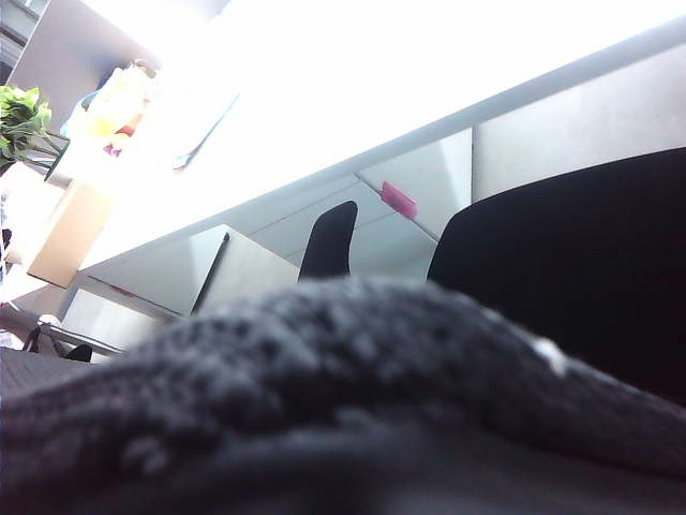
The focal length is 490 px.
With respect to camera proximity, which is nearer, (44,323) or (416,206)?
(416,206)

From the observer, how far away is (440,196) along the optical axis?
1330 mm

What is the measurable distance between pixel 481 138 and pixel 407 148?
1182 millimetres

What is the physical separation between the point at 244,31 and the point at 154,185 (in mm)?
413

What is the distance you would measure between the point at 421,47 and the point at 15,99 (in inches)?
48.87

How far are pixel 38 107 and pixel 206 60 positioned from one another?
0.472 m

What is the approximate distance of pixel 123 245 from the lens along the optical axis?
1.007m

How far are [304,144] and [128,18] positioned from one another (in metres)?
1.409

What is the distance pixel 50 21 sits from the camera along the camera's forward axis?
1.602 meters

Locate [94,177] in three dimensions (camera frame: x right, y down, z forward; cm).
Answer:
(-74.7, -23.0, 143.9)

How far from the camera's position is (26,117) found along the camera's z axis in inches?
51.58

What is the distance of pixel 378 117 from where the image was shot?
0.514 m

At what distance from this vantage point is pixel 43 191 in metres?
1.452

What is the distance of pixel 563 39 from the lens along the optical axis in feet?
1.221

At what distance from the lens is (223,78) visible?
37.68 inches

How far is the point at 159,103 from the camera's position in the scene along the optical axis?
1546 millimetres

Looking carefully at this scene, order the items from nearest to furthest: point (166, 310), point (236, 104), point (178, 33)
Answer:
point (236, 104), point (178, 33), point (166, 310)

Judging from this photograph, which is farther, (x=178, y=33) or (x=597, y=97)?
(x=178, y=33)

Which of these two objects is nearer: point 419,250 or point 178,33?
point 419,250

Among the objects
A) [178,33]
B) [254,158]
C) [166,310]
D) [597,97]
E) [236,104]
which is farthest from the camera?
[166,310]

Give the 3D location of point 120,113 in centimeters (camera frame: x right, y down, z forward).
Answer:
(-79.0, -49.4, 169.5)

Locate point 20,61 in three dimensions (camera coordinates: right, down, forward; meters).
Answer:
(-1.120, -0.663, 1.662)

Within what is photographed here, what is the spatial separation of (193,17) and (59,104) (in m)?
0.634
